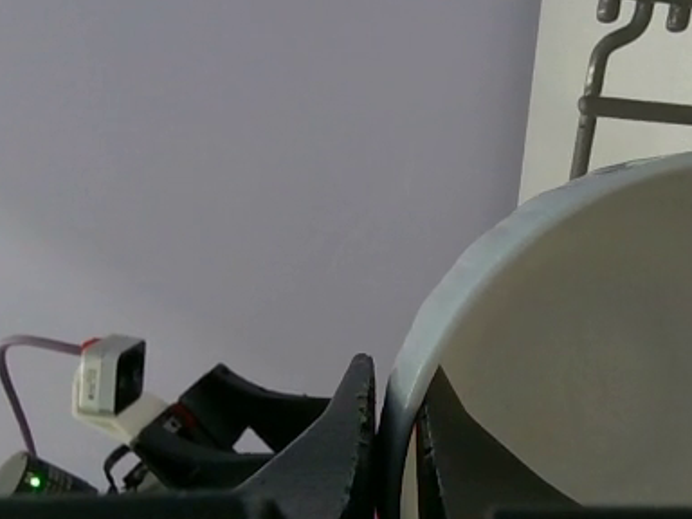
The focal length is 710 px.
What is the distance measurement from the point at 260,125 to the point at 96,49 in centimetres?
17.9

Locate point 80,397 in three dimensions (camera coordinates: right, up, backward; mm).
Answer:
(-161, -84, -446)

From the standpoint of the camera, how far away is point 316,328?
0.850 m

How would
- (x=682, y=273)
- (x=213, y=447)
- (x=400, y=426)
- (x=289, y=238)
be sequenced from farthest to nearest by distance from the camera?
(x=289, y=238) > (x=213, y=447) > (x=682, y=273) > (x=400, y=426)

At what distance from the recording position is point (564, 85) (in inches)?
24.75

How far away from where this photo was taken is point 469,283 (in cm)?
11.8

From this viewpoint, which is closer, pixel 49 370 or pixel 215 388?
pixel 215 388

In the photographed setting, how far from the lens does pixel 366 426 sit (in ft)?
0.338

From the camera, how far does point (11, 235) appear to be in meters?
0.799

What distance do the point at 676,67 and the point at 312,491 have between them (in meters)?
0.438

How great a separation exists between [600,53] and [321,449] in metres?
0.133

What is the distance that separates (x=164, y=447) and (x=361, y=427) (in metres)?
0.380

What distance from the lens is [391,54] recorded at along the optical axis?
75.5 cm

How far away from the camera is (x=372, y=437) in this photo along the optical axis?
0.102 m

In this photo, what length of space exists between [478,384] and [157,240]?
0.707m

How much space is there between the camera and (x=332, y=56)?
75.4 cm

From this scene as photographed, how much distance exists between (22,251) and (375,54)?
0.440m

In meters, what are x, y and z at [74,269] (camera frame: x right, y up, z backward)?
(-0.299, -0.011, -0.814)

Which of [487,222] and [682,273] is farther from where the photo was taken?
[487,222]

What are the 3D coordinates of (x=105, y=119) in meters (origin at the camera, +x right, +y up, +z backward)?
(-0.250, 0.146, -0.766)

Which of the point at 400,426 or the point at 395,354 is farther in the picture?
the point at 395,354

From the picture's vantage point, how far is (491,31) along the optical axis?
75.1 cm

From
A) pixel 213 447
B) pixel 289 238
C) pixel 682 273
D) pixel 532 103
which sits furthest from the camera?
pixel 289 238
